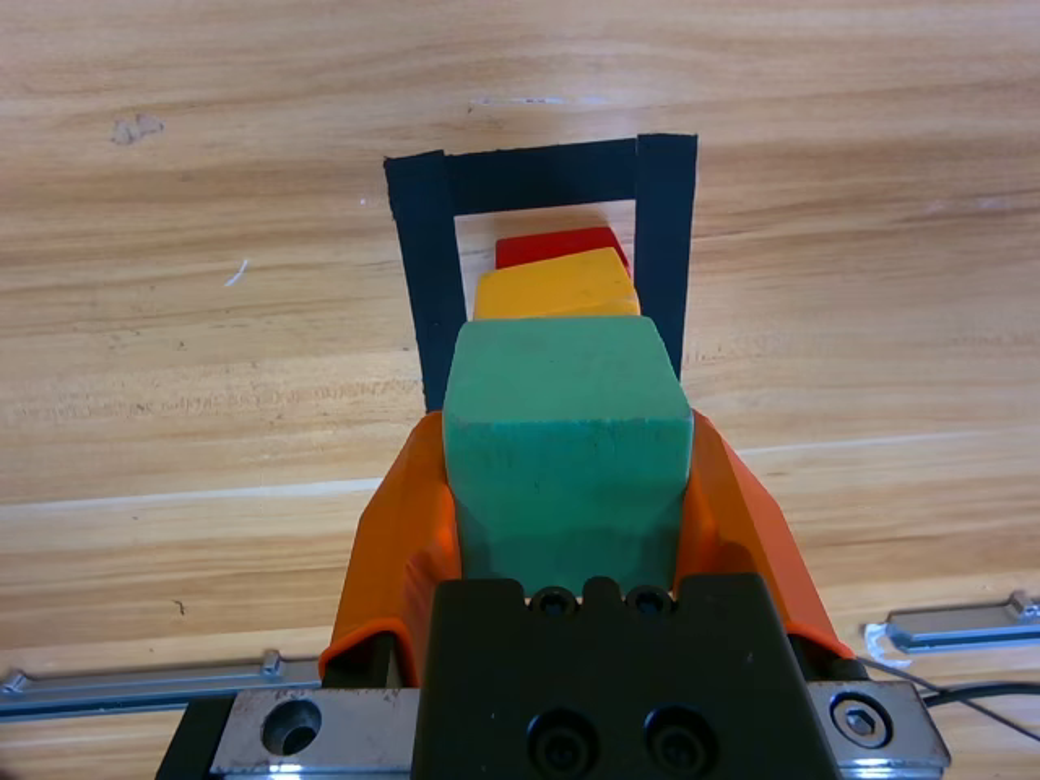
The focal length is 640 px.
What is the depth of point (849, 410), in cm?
26.6
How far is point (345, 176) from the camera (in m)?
0.210
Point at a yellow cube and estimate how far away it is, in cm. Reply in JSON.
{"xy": [553, 291], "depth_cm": 16.6}
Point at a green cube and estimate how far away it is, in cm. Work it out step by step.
Location: (563, 437)
Opposite edges: (446, 459), (692, 451)
Size in pixels = √((692 − 446)² + (459 − 451)²) = 246 px
Actual size ≈ 4.1 cm
Distance from the camera = focal length × actual size / size in pixels = 640 × 4.1 / 246 = 10.7 cm
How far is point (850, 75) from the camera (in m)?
0.200
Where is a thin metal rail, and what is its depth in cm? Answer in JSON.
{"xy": [130, 681], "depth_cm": 33.0}
